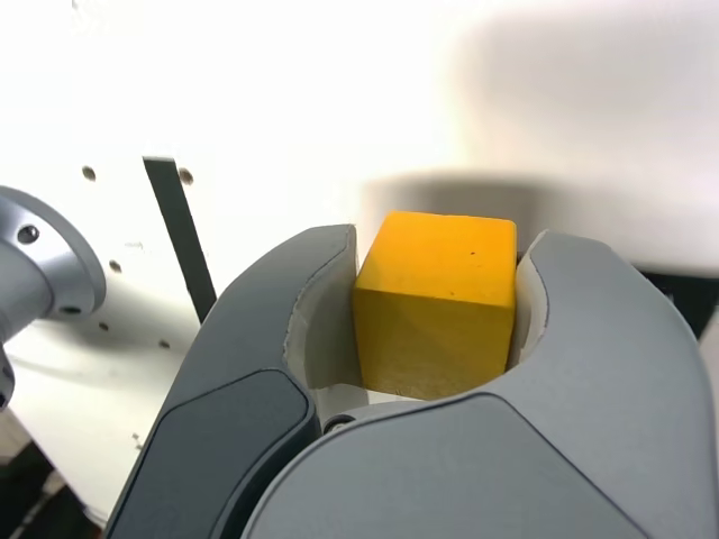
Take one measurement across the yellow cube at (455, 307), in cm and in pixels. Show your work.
True size ~ 3.7 cm
Edge pixels: (353, 301), (514, 311)
Size in pixels = sqrt((514 - 353)**2 + (311 - 301)**2) = 161 px
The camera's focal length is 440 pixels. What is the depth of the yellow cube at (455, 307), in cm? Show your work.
Distance = focal length * true size / size in pixels = 440 * 3.7 / 161 = 10.1 cm
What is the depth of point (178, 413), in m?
0.070
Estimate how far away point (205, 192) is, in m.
0.238
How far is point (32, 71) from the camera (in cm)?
22.2
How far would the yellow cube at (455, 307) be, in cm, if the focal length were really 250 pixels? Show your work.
Distance = focal length * true size / size in pixels = 250 * 3.7 / 161 = 5.7 cm
